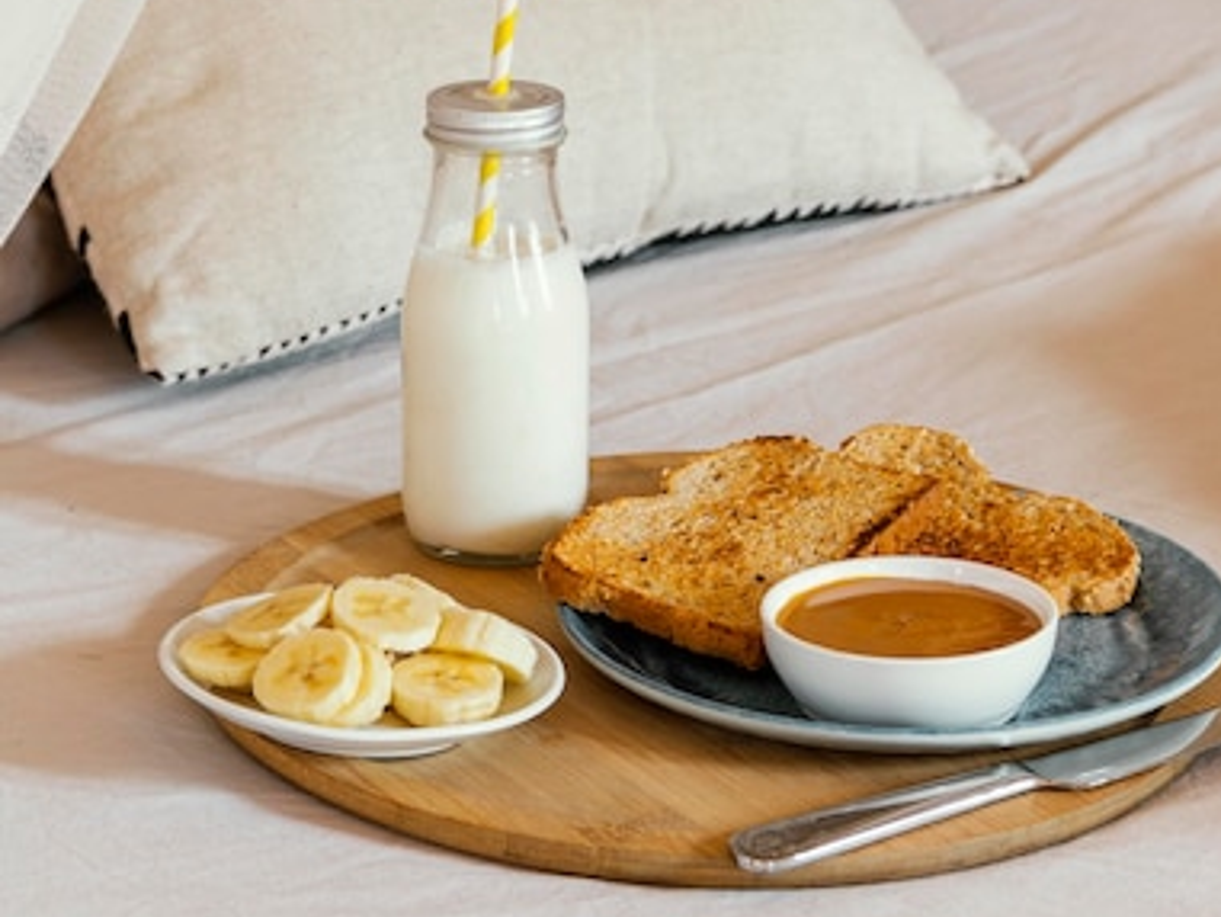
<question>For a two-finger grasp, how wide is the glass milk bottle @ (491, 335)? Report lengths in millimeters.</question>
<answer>61 mm.</answer>
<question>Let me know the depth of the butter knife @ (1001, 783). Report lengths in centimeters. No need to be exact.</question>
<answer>138 cm.</answer>
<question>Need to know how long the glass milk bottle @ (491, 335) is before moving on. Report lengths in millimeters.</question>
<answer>154 mm.</answer>
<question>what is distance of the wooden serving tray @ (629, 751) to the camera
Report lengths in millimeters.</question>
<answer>1403 mm.</answer>
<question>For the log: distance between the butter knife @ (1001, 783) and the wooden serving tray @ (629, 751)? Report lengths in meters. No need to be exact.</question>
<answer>0.11 m.</answer>
